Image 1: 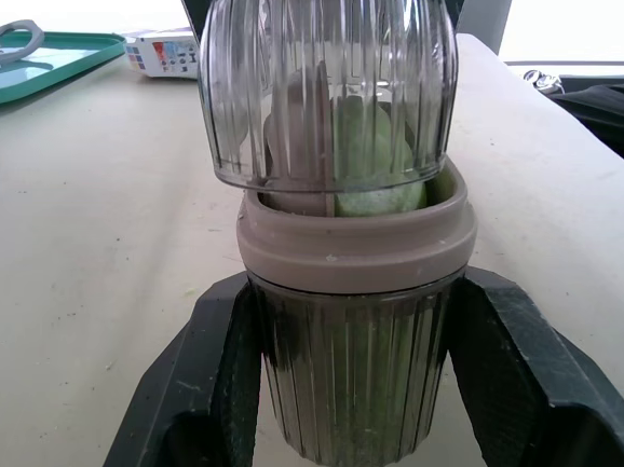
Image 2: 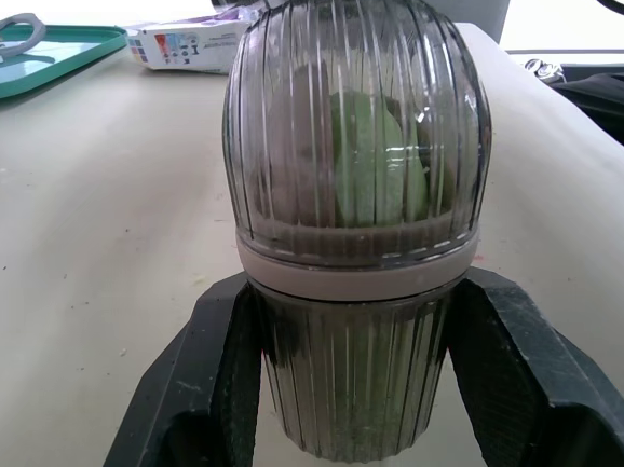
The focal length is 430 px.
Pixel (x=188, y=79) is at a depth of 15 inches.
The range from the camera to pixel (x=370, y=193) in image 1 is 3 inches.
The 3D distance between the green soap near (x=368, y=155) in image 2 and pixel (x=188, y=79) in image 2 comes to 15 inches.
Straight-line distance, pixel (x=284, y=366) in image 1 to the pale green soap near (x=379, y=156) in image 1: 2 inches.
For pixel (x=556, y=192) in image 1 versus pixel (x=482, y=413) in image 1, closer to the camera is pixel (x=482, y=413) in image 1.
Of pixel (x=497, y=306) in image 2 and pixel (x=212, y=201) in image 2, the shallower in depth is pixel (x=497, y=306) in image 2.
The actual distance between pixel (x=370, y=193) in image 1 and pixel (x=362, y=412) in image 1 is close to 2 inches.
